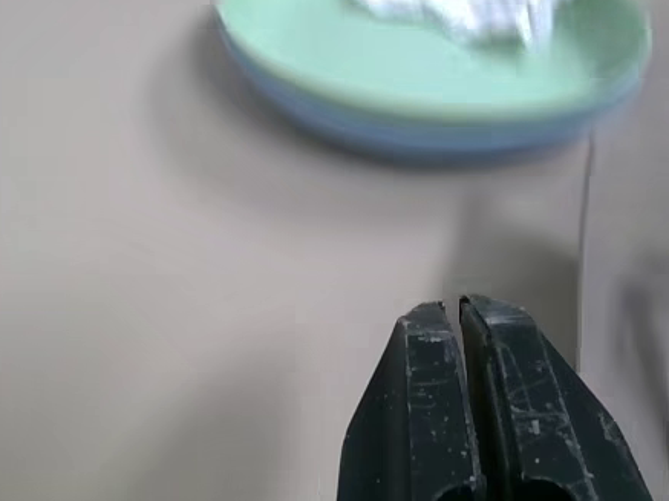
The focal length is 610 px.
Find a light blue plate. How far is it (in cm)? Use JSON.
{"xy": [409, 137], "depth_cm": 20.3}
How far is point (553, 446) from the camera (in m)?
0.06
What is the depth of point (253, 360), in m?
0.17
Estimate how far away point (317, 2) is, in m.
0.29
